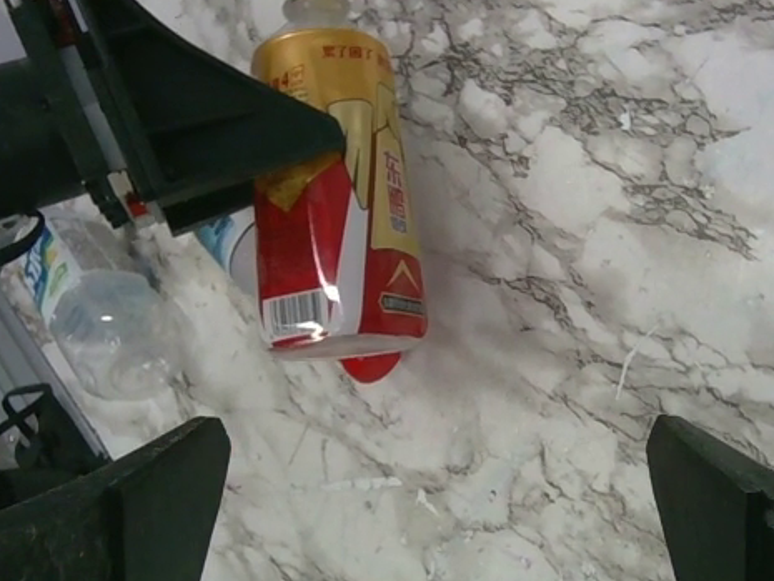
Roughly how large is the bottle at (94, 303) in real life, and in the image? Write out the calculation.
True size ≈ 13.6 cm
Edges: (40, 237), (164, 389)
Size in pixels = √((164 − 40)² + (389 − 237)²) = 196 px
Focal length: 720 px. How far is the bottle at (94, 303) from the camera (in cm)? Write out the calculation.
Distance = focal length × true size ÷ size in pixels = 720 × 13.6 ÷ 196 = 50.0 cm
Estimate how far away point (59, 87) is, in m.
0.258
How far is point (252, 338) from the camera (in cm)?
47.8
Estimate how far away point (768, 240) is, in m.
0.311
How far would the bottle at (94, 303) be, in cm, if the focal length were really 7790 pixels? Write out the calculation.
Distance = focal length × true size ÷ size in pixels = 7790 × 13.6 ÷ 196 = 540.5 cm
